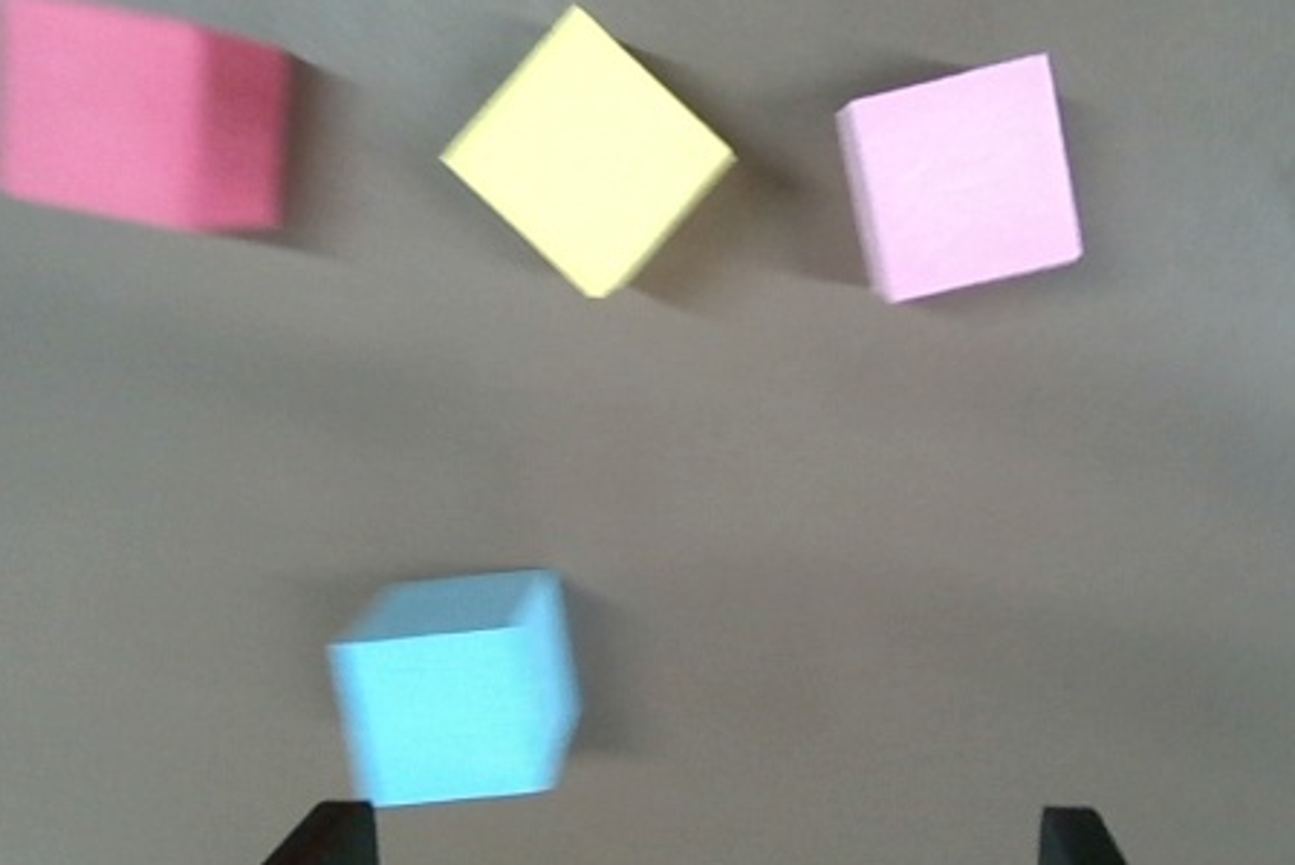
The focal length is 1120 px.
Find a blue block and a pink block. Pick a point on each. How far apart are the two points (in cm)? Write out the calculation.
Blue block: pixel (452, 672), depth ≈ 36.9 cm
Pink block: pixel (958, 166), depth ≈ 33.7 cm
Offset across the image ≈ 22.7 cm
Depth offset = 36.9 - 33.7 = 3.2 cm
Distance = √(offset across the image² + depth offset²) = √(22.7² + 3.2²) = 22.9 cm
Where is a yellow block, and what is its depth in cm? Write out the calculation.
Location: (579, 151)
Opposite edges: (507, 80), (670, 232)
Span in pixels = √((670 - 507)² + (232 - 80)²) = 223 px
Actual span ≈ 6.4 cm
Distance = focal length · actual span / span in pixels = 1120 · 6.4 / 223 = 32.1 cm
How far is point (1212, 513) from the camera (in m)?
0.422
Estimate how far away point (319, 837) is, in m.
0.137
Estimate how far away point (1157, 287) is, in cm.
40.4
